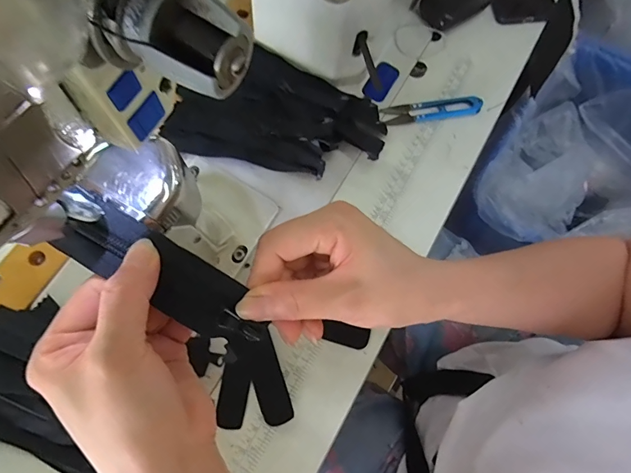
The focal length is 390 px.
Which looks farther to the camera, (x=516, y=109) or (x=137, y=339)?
(x=516, y=109)

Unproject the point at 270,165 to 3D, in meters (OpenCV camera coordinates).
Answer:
(-0.046, -0.073, 0.408)

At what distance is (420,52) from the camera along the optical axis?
467mm

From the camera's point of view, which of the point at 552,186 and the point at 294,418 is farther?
the point at 552,186

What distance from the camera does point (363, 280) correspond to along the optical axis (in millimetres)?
210

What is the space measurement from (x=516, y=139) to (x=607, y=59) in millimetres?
245

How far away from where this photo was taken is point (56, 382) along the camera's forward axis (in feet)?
0.613

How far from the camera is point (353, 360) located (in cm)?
35.4

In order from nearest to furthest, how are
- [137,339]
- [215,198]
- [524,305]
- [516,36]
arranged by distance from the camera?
[137,339] < [524,305] < [215,198] < [516,36]

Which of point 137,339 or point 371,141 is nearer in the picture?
point 137,339

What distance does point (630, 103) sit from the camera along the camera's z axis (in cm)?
59.6

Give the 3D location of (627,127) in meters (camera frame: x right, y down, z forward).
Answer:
(0.548, -0.192, 0.653)

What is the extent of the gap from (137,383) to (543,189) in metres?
0.555

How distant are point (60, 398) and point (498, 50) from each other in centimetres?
51.9

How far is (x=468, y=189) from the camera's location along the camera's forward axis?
0.621m

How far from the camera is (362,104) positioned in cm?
43.6

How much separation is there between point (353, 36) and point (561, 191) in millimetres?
399

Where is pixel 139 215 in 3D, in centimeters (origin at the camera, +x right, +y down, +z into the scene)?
(-9.3, -1.1, 21.2)

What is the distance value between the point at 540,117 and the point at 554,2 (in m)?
0.207

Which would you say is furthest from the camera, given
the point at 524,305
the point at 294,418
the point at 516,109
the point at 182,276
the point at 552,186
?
the point at 516,109

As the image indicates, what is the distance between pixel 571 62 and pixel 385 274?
2.349ft

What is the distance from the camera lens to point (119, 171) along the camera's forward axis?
0.708 ft

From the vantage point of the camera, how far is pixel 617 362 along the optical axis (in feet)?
0.745
